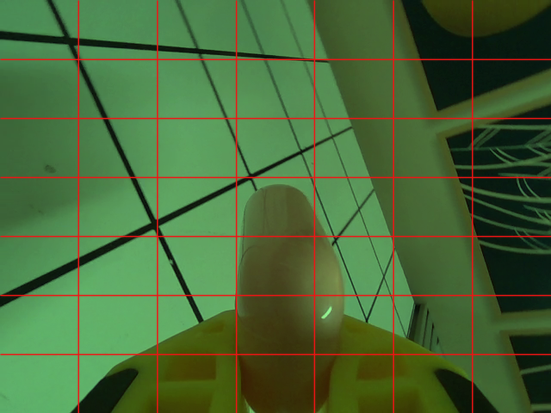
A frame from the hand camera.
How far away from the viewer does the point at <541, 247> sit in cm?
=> Its depth is about 50.4 centimeters.
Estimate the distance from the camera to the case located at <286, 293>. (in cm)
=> The depth is 6.0 centimeters.
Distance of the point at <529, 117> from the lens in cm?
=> 46.3 centimeters, roughly.
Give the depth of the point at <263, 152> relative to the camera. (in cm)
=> Depth: 28.8 centimeters.
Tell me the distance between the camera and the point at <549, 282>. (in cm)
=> I'd estimate 51.4 centimeters.
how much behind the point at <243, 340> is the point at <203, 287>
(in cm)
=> Roughly 13.6 centimeters.
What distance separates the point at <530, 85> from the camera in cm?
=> Roughly 45.2 centimeters.
